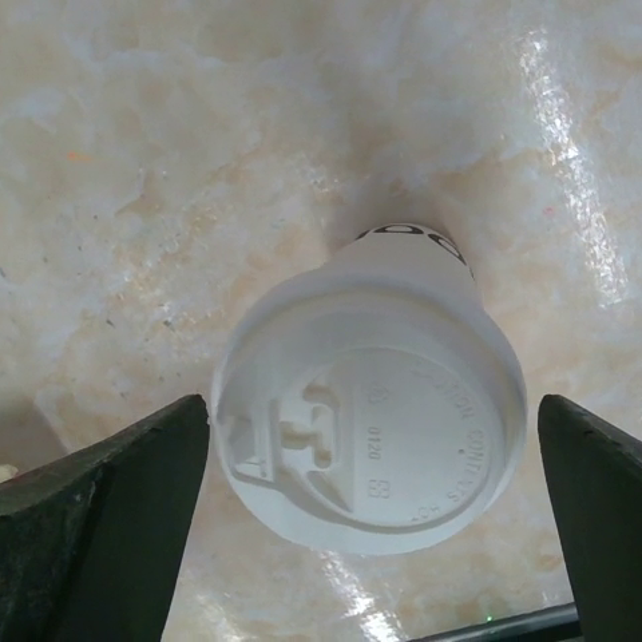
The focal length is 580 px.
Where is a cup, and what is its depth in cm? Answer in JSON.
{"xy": [369, 408], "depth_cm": 15.0}
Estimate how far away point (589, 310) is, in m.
0.26
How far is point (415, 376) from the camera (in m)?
0.14
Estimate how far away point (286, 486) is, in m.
0.17
